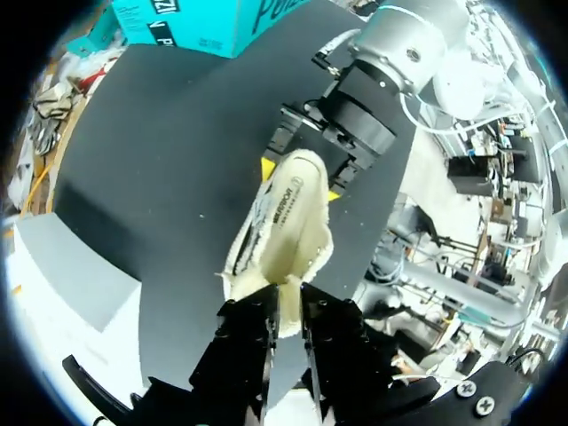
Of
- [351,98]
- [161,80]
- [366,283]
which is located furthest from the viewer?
[366,283]

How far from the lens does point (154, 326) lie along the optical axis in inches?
9.10

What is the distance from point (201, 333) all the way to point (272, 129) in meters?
0.365

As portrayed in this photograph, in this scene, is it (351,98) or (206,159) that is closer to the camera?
(351,98)

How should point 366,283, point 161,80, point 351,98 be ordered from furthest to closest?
point 366,283 → point 161,80 → point 351,98

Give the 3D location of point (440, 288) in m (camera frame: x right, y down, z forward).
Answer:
(0.739, 0.347, 0.642)

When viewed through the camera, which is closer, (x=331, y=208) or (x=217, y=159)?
(x=217, y=159)

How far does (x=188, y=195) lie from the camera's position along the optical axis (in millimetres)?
236

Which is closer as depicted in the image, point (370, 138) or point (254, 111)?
point (370, 138)

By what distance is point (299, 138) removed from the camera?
0.276 metres

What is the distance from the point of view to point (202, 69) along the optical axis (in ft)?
0.681

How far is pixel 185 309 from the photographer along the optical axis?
249 millimetres

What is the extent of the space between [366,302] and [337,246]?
86.2 cm

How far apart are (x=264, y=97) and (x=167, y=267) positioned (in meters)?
0.304

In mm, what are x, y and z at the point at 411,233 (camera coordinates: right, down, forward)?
(766, 100, 994)

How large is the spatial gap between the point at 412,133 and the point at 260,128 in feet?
1.254

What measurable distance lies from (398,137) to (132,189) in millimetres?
522

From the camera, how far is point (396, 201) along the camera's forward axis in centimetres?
94.8

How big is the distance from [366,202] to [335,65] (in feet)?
0.954

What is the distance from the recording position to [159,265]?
23.0 cm

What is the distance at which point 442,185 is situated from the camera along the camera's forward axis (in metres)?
1.621

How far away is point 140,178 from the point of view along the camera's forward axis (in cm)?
20.6

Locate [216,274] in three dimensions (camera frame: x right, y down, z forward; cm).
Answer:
(-11.1, 8.6, 26.1)
